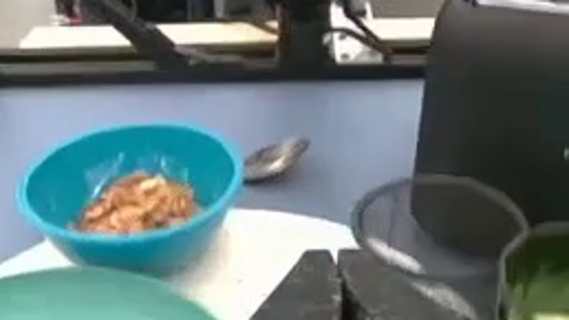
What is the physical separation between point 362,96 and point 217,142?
252 millimetres

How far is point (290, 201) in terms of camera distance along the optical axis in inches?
22.38

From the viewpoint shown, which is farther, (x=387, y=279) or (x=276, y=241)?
(x=276, y=241)

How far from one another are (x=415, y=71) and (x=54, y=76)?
39.0 centimetres

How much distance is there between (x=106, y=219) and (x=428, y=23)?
0.54m

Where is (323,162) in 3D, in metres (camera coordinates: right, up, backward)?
(0.033, -0.002, -0.621)

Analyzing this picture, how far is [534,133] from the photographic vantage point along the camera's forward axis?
42.7 centimetres

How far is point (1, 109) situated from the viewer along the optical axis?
2.390ft

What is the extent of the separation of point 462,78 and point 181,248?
0.20 meters

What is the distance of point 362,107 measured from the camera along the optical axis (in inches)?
27.82

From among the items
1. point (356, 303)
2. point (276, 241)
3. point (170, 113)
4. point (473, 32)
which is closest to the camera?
point (356, 303)

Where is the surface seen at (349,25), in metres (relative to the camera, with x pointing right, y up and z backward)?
(0.071, 0.148, -0.788)

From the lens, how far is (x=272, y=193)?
0.58 meters

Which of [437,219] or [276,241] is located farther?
[276,241]

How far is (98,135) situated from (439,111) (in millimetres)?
251

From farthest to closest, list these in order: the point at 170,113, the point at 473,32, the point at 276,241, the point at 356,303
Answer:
the point at 170,113 > the point at 276,241 > the point at 473,32 > the point at 356,303

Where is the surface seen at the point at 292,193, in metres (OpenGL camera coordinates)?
(0.006, -0.026, -0.578)

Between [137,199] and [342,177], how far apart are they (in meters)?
0.18

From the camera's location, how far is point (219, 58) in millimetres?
769

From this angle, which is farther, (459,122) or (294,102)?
(294,102)

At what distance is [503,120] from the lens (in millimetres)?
430

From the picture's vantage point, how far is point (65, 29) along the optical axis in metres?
0.93

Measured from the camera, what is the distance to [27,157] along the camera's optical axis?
642 millimetres
